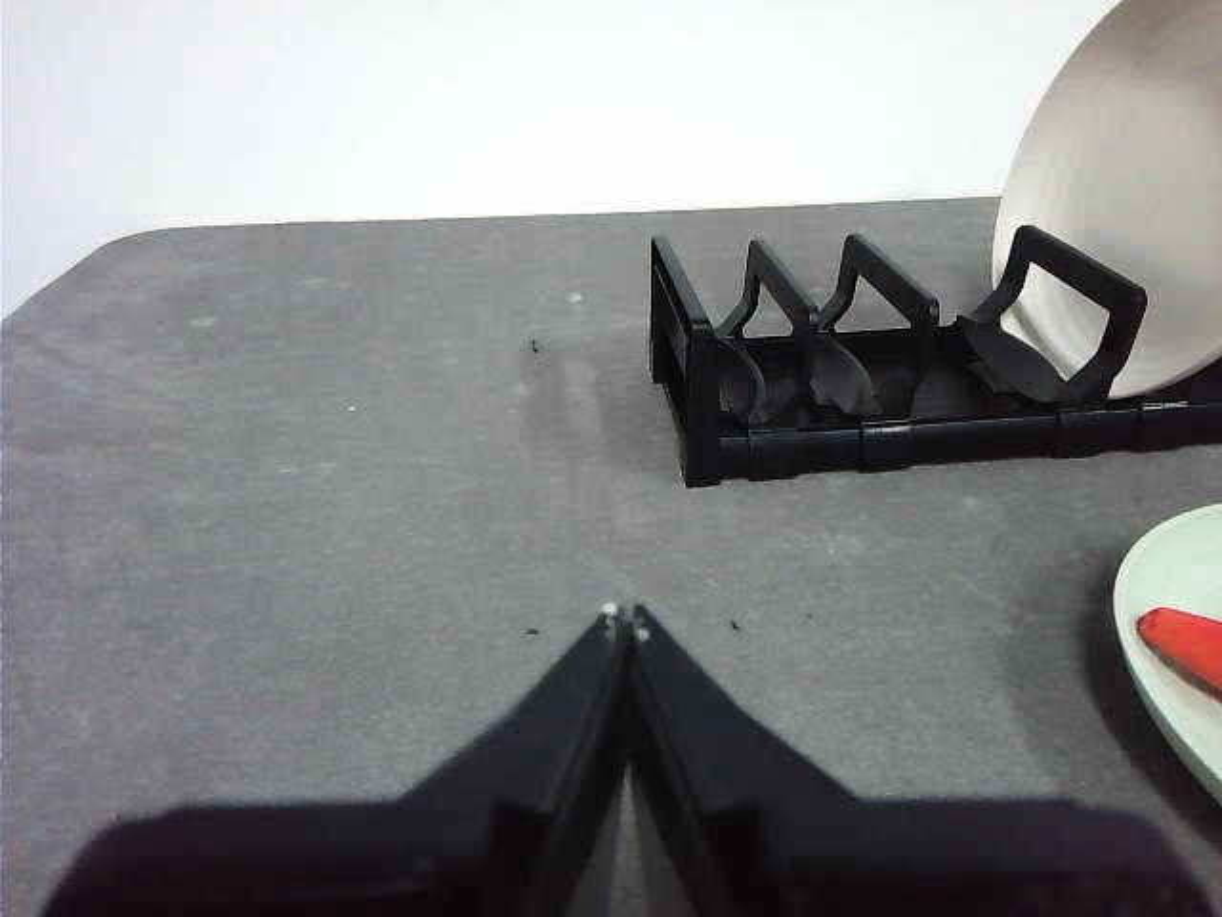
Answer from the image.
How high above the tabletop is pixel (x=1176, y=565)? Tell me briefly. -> Measured up from the tabletop, pixel (x=1176, y=565) is at 2.0 cm.
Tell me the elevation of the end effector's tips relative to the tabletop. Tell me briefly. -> The tool tip's height over the tabletop is 12.4 cm.
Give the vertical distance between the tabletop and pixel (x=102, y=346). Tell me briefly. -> Pixel (x=102, y=346) is 0.0 cm above the tabletop.
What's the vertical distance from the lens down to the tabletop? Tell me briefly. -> The camera is 21.7 cm above the tabletop.
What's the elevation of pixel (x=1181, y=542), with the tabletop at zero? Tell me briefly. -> Pixel (x=1181, y=542) is 2.4 cm above the tabletop.
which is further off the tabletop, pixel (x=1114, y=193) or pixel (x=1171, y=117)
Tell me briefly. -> Of pixel (x=1114, y=193) and pixel (x=1171, y=117), pixel (x=1171, y=117) is higher.
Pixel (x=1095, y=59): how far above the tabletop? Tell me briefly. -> Pixel (x=1095, y=59) is 15.1 cm above the tabletop.
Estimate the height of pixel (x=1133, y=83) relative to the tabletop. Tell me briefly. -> Measured up from the tabletop, pixel (x=1133, y=83) is at 14.3 cm.
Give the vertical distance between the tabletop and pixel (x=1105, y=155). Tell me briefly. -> Pixel (x=1105, y=155) is 10.8 cm above the tabletop.
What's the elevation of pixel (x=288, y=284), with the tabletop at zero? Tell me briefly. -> Measured up from the tabletop, pixel (x=288, y=284) is at 0.0 cm.
